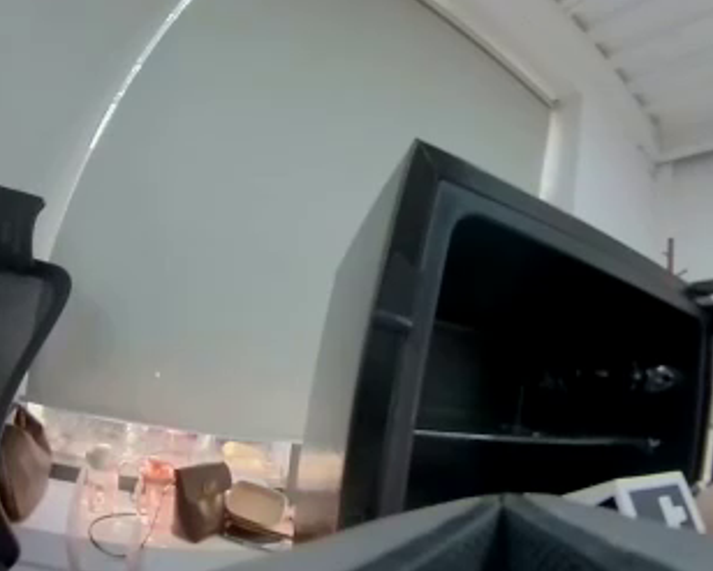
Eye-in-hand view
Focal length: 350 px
Does the point at (591, 135) lie beyond 9ft of the camera?
no
Which is nearer to us in this shot, the fridge at (519, 364) or the point at (244, 139)?
the fridge at (519, 364)
